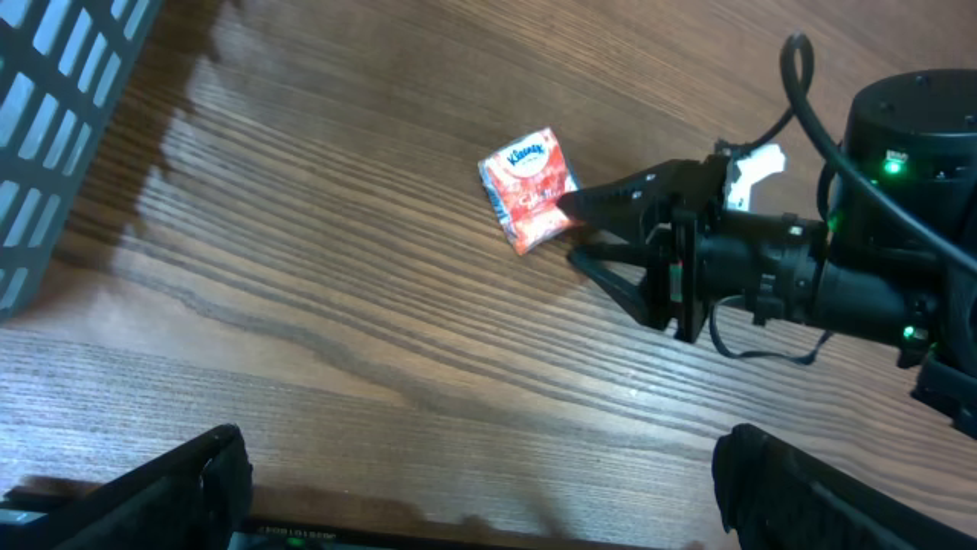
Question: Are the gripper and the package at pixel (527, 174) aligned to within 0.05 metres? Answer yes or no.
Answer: yes

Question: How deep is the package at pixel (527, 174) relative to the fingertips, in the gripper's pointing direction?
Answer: 0.253 metres

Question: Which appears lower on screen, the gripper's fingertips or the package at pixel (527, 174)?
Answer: the gripper's fingertips

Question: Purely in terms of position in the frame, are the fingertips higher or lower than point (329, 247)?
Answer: lower

